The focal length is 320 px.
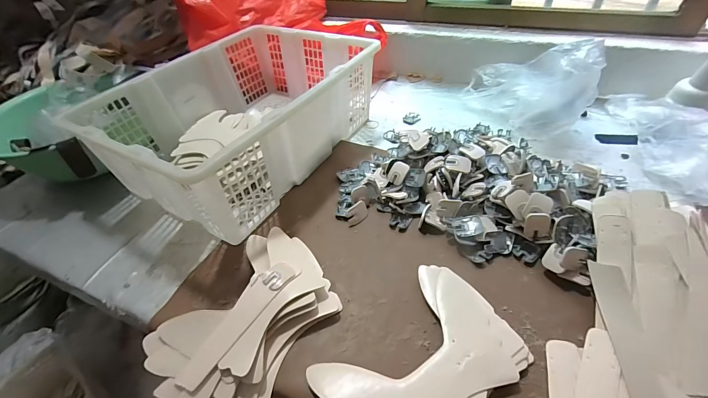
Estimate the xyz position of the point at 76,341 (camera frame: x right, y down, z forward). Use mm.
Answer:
(-924, 473, 1073)

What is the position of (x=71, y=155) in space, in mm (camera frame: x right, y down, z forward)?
(-481, -74, 548)

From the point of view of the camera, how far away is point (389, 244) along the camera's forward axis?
0.49 meters

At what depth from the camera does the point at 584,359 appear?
13.71 inches

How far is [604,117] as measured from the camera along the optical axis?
0.69 meters

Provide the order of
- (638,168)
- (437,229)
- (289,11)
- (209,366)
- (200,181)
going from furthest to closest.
(289,11), (638,168), (437,229), (200,181), (209,366)

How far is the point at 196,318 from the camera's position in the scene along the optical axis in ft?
1.32

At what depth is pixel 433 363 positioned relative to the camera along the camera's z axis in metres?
0.35

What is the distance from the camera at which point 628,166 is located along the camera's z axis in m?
0.58

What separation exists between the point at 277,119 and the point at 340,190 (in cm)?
17.3

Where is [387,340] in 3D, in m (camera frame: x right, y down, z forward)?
(0.040, 0.170, 0.388)

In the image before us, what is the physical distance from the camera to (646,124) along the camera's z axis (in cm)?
56.8

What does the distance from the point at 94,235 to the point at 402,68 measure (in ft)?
2.57

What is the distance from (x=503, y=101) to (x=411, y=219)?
0.41 m

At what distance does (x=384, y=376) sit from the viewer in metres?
0.35

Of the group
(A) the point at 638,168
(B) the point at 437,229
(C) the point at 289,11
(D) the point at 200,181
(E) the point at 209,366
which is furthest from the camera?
(C) the point at 289,11

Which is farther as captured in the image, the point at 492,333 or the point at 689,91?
the point at 689,91

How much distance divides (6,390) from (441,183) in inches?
48.26

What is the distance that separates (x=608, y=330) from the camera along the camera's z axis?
14.05 inches

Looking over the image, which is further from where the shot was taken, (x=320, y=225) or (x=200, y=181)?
(x=320, y=225)

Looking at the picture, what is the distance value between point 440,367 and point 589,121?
63.0 cm

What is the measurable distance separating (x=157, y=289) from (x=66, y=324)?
3.294 feet

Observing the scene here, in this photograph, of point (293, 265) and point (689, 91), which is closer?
point (293, 265)
